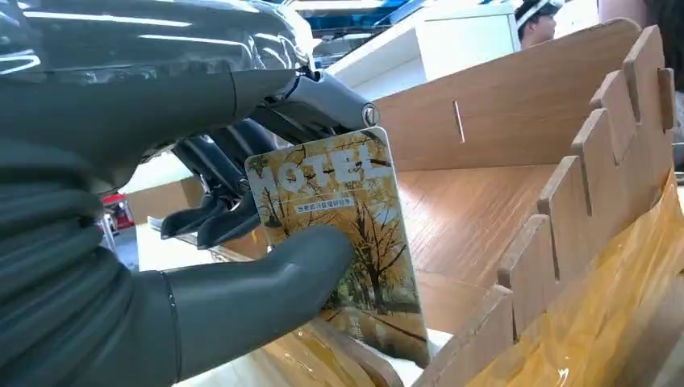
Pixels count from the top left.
the surface at (613, 66) depth value (inches) ... 6
viewer distance to the surface at (561, 101) (inches) ... 7
Euclidean the surface at (588, 38)–the surface at (494, 120) (inches) ... 2
distance from camera to the surface at (494, 120) (inches) ... 8
closest between the surface at (564, 128) and the surface at (456, 93) ... surface at (564, 128)
the surface at (507, 96) distance from lens (inches) ... 7
the surface at (588, 38) distance to camera (inches) ... 6
estimated 3D distance, the surface at (507, 96) to the surface at (613, 66) (inches) ... 2
